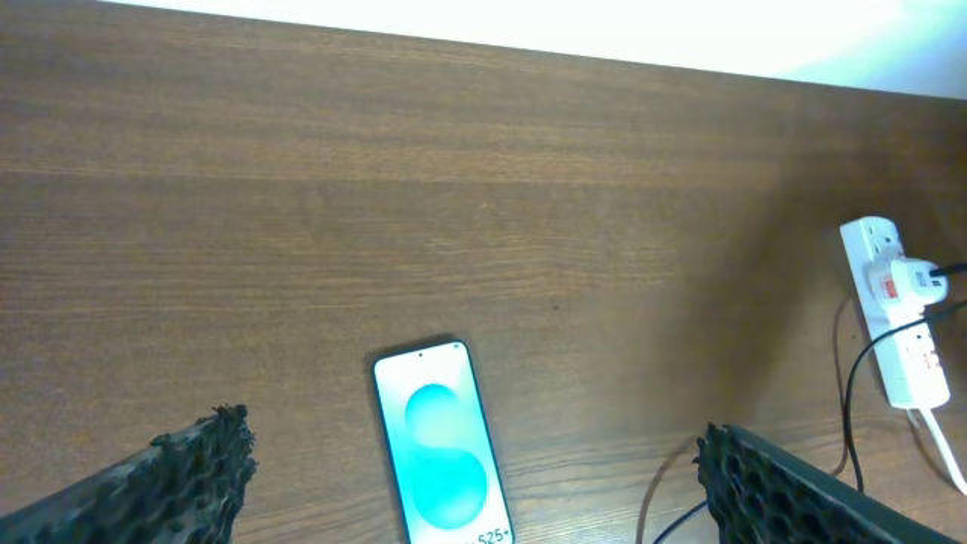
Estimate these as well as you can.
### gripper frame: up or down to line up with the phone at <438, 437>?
down

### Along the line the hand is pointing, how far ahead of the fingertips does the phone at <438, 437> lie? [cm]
20.2

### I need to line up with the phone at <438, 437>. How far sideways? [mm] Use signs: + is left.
33

